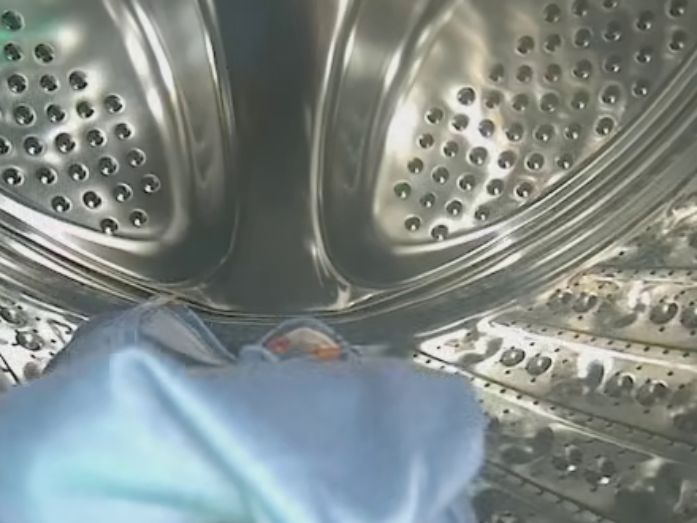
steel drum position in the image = <15, 57>
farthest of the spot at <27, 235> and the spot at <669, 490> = spot at <27, 235>
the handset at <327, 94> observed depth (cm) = handset not found
